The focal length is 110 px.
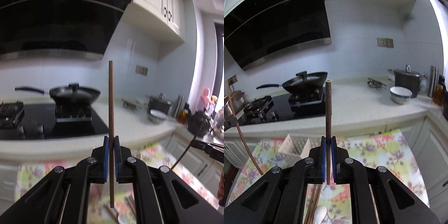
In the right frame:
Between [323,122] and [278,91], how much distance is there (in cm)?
75.8

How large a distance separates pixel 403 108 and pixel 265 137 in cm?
77.8

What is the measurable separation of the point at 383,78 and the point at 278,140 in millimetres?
1019

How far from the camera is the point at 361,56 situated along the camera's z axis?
838mm

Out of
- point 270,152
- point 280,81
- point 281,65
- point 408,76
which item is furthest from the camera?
point 280,81

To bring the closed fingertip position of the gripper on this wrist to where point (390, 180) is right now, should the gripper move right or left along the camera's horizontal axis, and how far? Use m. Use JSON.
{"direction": "right", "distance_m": 0.048}

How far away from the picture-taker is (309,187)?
0.29 meters

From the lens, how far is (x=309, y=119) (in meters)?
0.49

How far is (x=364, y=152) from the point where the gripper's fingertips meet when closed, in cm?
33.6

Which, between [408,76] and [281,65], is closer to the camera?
[408,76]

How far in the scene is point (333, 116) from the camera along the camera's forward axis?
0.50m

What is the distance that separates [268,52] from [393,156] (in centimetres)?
108.5

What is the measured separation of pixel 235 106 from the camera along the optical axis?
2.402 feet

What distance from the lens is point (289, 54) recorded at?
790mm

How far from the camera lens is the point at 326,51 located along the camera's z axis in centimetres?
80.7

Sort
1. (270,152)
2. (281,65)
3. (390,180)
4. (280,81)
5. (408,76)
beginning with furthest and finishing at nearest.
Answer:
(280,81) > (281,65) > (408,76) > (270,152) > (390,180)

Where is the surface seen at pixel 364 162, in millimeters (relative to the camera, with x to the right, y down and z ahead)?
(115, 192, 369)

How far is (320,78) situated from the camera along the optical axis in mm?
569

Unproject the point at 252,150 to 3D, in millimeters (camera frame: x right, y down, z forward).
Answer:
(-620, 292, 581)

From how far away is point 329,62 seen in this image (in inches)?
33.95

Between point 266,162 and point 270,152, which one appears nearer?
point 266,162

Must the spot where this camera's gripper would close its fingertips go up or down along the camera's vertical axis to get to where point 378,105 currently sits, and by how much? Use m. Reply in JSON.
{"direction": "up", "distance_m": 0.073}

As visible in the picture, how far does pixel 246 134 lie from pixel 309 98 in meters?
0.46

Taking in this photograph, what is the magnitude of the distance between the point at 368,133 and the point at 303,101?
16.60 inches

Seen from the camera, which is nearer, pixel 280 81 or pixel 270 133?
pixel 270 133

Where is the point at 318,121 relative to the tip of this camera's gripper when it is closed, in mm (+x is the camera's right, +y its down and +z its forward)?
(-67, 5, 345)

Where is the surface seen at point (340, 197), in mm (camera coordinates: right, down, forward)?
(21, 272, 259)
